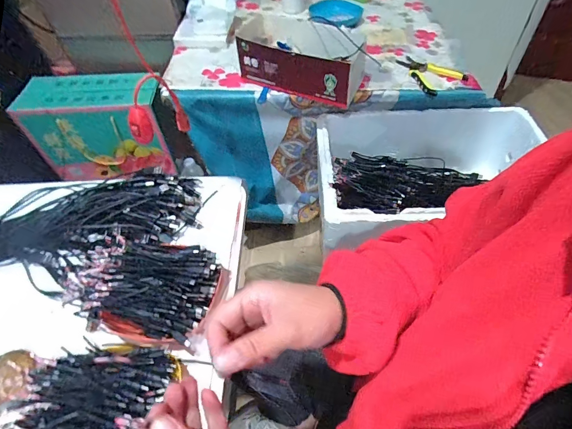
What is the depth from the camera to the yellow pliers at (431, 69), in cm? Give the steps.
Opposite edges: (395, 60), (469, 80)
True size parallel to the image plane ≈ 18.2 cm
Apparent size = √((469 − 395)² + (80 − 60)²) = 77 px
Focal length ≈ 340 px
Distance = focal length × true size / apparent size = 340 × 18.2 / 77 = 80.4 cm
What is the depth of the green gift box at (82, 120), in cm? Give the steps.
Opposite edges: (7, 108), (155, 96)
True size parallel to the image plane ≈ 40.3 cm
Apparent size = √((155 − 7)² + (108 − 96)²) = 148 px
Distance = focal length × true size / apparent size = 340 × 40.3 / 148 = 92.6 cm
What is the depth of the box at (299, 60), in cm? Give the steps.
Opposite edges: (235, 38), (364, 75)
True size parallel to the image plane ≈ 29.1 cm
Apparent size = √((364 − 235)² + (75 − 38)²) = 134 px
Distance = focal length × true size / apparent size = 340 × 29.1 / 134 = 73.8 cm
